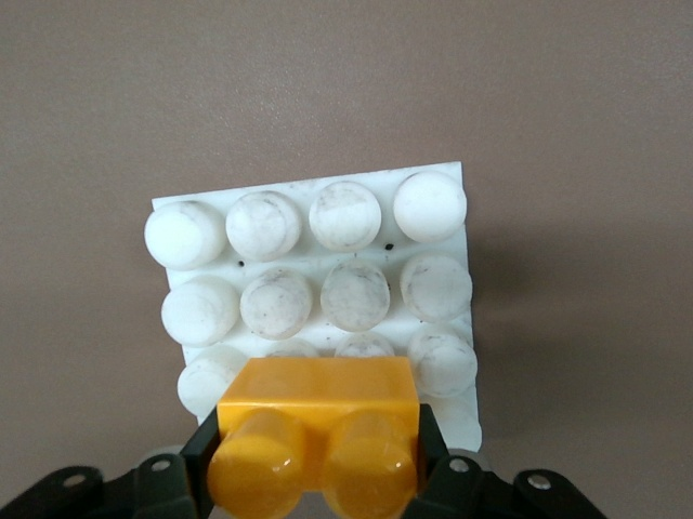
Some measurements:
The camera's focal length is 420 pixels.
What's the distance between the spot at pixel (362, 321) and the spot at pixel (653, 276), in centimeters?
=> approximately 12.8 cm
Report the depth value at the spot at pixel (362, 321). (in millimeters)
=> approximately 166 mm
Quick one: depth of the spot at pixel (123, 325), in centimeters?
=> approximately 19.1 cm
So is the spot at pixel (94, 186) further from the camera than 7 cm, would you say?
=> yep
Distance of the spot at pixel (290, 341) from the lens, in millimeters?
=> approximately 181 mm
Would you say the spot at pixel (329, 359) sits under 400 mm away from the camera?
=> yep
